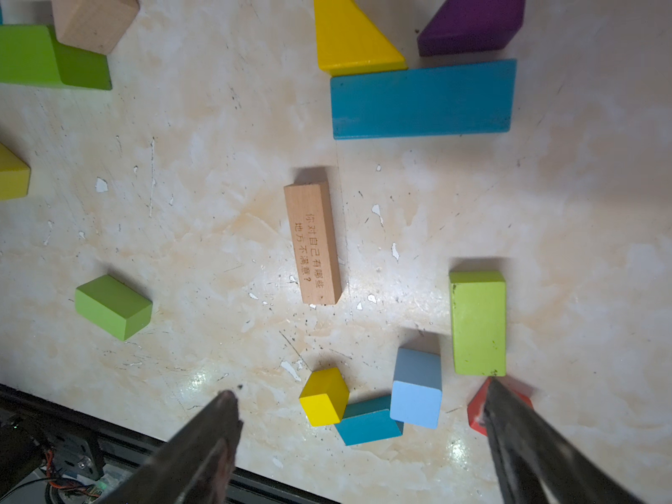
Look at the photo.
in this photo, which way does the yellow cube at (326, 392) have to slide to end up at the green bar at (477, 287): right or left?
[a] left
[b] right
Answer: [b]
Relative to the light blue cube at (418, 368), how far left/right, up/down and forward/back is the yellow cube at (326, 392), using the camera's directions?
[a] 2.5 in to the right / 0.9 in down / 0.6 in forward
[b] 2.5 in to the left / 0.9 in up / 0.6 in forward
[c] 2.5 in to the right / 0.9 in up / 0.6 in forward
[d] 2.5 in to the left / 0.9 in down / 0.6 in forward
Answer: [d]
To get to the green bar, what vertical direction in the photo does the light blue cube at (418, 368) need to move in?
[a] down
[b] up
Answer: [b]
